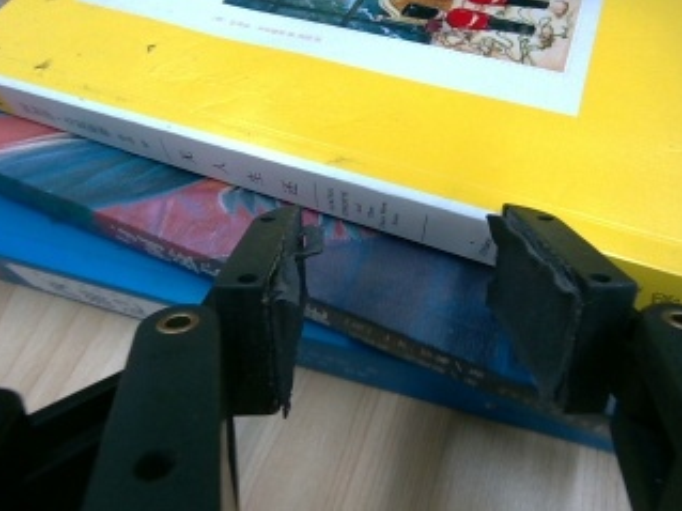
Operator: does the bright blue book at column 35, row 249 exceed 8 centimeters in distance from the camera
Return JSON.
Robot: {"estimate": true}
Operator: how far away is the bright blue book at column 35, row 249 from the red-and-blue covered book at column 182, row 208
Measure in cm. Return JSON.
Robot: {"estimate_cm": 6}
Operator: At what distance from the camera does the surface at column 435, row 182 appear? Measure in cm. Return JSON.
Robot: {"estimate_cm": 10}
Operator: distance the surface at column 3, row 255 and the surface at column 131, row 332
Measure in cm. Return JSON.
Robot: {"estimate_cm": 4}
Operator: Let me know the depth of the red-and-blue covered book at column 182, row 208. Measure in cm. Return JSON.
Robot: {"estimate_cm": 13}
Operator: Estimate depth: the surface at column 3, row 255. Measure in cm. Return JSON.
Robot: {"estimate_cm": 15}
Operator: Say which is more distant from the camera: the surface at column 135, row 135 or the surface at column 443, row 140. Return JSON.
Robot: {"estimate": "surface at column 135, row 135"}
